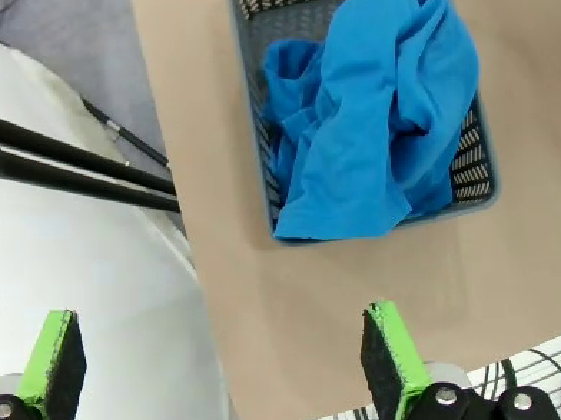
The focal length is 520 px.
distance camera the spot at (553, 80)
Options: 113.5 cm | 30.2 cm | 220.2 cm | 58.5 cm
58.5 cm
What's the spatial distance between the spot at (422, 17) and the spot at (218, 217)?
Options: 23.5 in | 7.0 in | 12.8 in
12.8 in
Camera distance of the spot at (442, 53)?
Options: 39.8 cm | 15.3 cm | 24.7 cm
39.8 cm
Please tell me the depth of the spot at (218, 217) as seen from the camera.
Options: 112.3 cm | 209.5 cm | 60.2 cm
60.2 cm
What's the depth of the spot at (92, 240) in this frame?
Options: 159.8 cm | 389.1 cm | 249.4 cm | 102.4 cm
102.4 cm
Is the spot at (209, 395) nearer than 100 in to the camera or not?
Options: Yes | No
Yes
